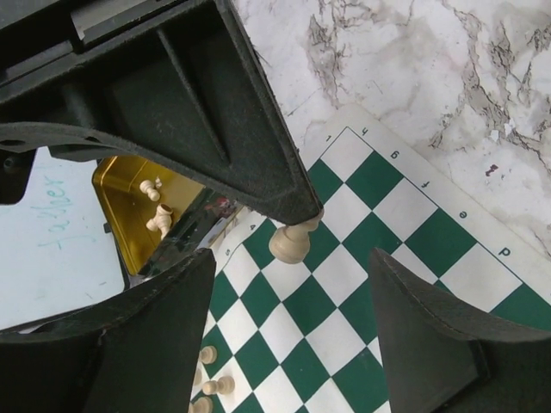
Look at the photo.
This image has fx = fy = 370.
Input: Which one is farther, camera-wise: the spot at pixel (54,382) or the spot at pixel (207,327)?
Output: The spot at pixel (207,327)
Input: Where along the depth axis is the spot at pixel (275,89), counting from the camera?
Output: Roughly 39.5 centimetres
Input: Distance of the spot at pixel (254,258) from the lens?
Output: Roughly 35.6 centimetres
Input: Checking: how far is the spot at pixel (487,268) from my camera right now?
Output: Roughly 23.6 centimetres
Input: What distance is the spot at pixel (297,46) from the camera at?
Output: Roughly 39.0 centimetres
